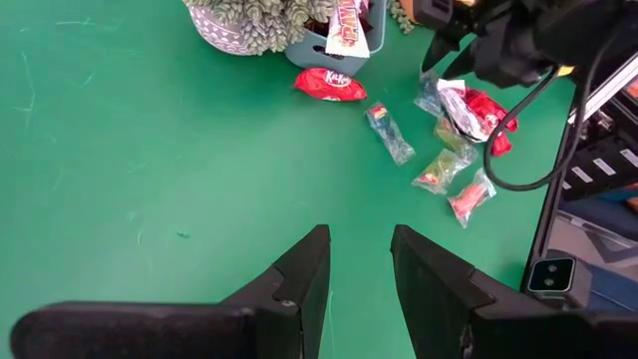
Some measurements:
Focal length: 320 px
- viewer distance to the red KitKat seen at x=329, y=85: 335 millimetres.
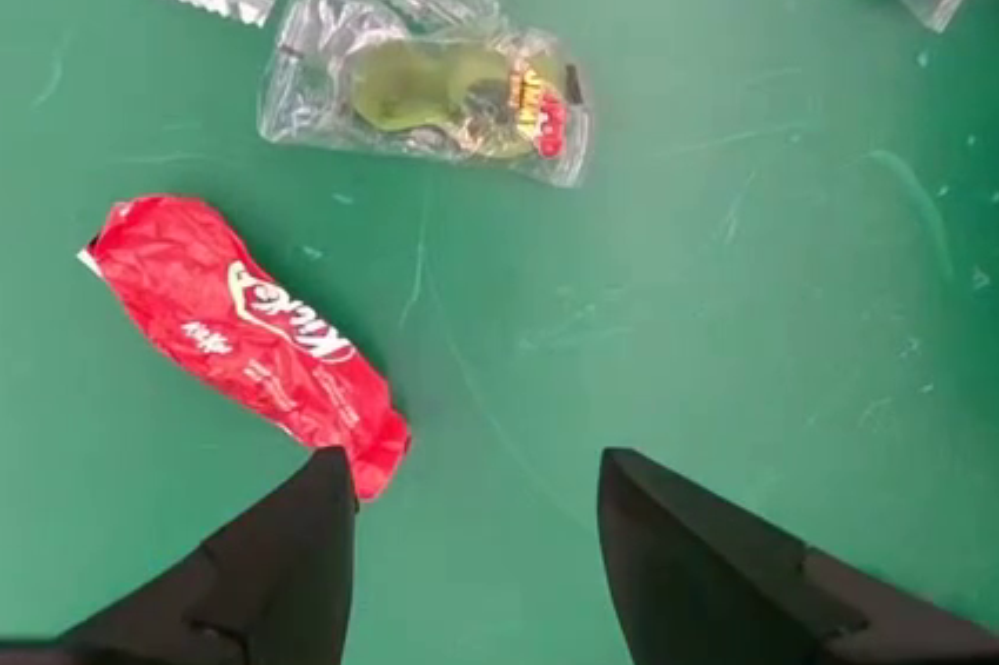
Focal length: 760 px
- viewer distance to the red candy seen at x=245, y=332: 167 millimetres.
